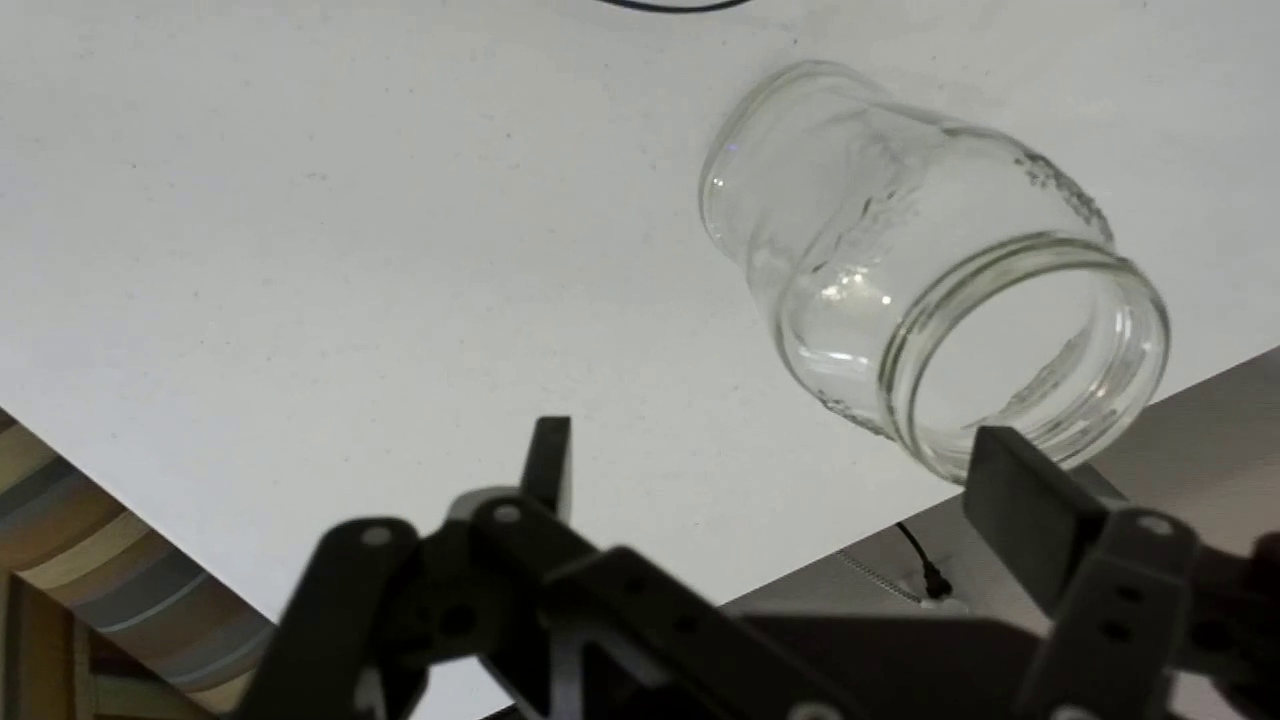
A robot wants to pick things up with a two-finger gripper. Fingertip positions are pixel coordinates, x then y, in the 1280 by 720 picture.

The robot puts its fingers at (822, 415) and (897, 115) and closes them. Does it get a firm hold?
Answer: No

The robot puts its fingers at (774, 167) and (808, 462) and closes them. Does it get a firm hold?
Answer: No

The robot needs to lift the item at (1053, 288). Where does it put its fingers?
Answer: [[959, 424], [970, 118]]

